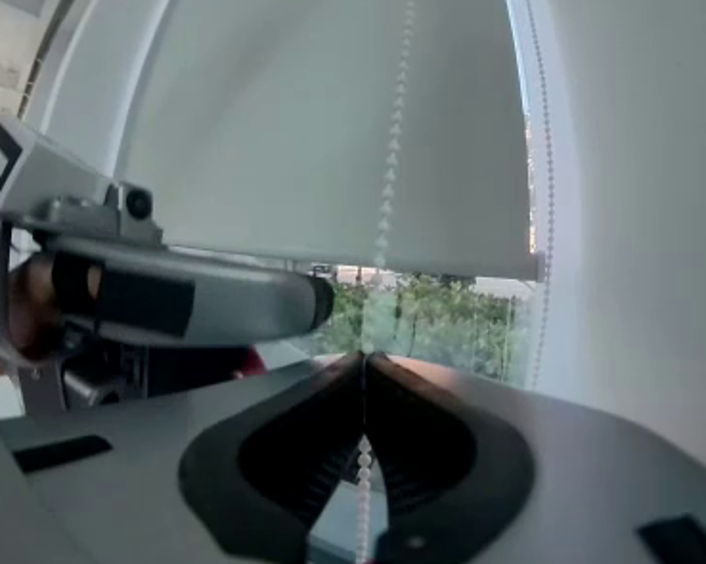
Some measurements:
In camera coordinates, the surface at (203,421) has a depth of 0.071 metres.
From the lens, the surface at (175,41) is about 0.392 metres away.
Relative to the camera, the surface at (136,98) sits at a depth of 0.455 metres.
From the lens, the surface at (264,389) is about 0.089 metres away.
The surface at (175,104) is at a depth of 0.381 metres.
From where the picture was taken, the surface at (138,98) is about 0.450 metres away.
